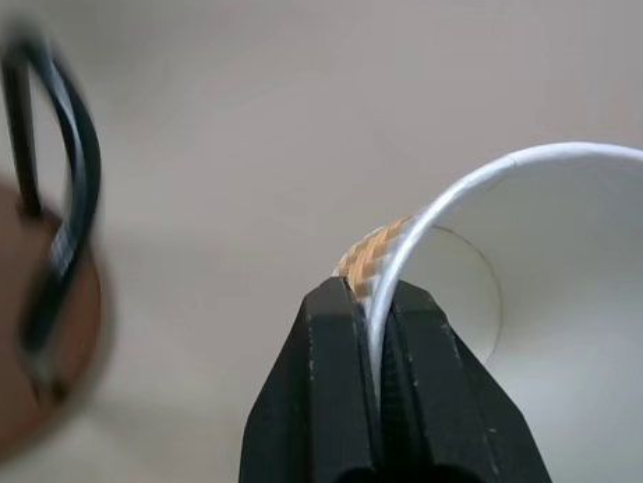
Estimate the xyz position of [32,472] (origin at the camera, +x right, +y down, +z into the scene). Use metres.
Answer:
(-0.100, 0.080, 0.186)

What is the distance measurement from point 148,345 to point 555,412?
15.0 centimetres

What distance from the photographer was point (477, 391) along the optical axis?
67mm

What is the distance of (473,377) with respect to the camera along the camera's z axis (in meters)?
0.069

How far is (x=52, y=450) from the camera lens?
19.1 cm

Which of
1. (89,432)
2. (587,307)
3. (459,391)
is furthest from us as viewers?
(89,432)

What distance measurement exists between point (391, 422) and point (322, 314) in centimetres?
1.6

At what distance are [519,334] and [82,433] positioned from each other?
6.06 inches

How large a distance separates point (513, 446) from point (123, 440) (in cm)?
17.6

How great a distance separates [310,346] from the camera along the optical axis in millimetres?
69

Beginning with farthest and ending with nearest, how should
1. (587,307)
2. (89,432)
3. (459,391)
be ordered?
(89,432) > (587,307) > (459,391)

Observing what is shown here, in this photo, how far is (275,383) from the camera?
0.068 metres

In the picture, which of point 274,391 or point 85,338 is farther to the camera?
point 85,338

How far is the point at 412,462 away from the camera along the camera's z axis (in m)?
0.061

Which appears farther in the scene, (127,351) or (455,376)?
(127,351)

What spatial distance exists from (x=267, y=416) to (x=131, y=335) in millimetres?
165

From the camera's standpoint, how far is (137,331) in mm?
215

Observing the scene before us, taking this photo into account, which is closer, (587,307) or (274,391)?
(274,391)

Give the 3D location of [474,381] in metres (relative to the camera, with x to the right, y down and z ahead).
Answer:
(0.019, 0.017, 0.068)

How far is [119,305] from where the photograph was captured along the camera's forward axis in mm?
214

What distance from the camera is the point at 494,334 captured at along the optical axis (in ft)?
0.494

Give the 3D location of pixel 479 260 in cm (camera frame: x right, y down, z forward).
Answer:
(4.1, 0.5, 14.4)

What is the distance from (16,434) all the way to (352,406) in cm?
17.1
